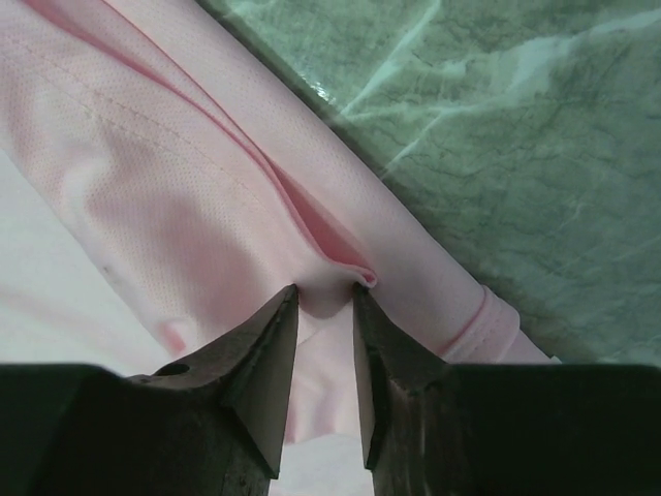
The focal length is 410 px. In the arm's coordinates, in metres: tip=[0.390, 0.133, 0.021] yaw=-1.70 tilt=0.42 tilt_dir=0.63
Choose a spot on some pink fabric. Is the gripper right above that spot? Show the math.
Pink fabric: pixel (198, 183)
Where the gripper would land: (324, 296)
Error right in the picture ≈ -0.042 m
Error up in the picture ≈ 0.041 m
Picture right, in the arm's axes = (cos(yaw), sin(yaw)) = (cos(-1.70), sin(-1.70)) = (-0.129, -0.992)
Picture up, in the arm's axes = (-sin(yaw), cos(yaw)) = (0.992, -0.129)
Move = error right × picture right + error up × picture up = -0.042 × (-0.129, -0.992) + 0.041 × (0.992, -0.129) = (0.046, 0.036) m
Target = tip + move = (0.390, 0.133) + (0.046, 0.036) = (0.436, 0.169) m
Length of the move = √(0.046² + 0.036²) = 0.058 m
Lined up (within 0.02 m)? 0.058 ≥ 0.02, so no
